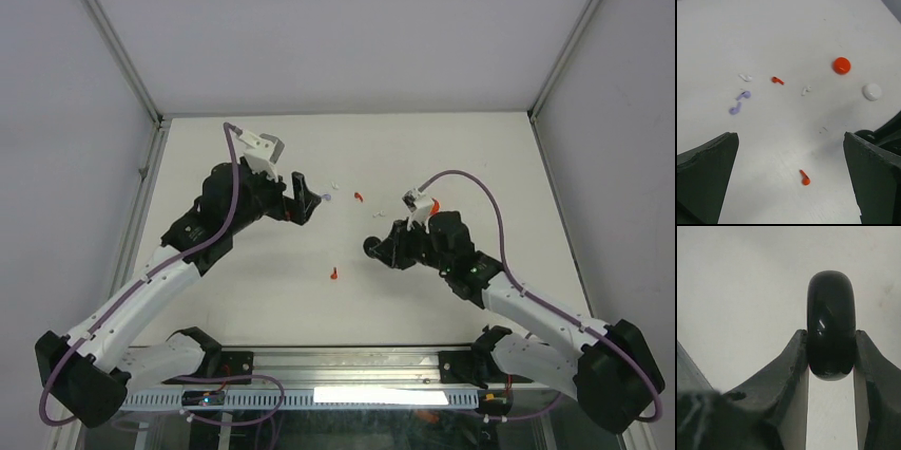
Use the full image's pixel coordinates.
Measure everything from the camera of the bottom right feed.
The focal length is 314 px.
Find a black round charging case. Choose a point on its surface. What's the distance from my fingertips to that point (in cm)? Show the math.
Where the fingertips would meet: pixel (833, 336), depth ~ 14.9 cm
Black round charging case: pixel (832, 323), depth ~ 12.3 cm
Forward = object depth - fingertip depth = 12.3 - 14.9 = -2.6 cm
Right of the fingertips ~ 0.0 cm
Down from the fingertips ~ -0.8 cm
Distance = sqrt(forward**2 + right**2 + down**2) = sqrt((-2.6)**2 + 0.0**2 + (-0.8)**2) = 2.7 cm
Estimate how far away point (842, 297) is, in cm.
12.8
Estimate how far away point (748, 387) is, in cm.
8.2
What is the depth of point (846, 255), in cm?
29.3
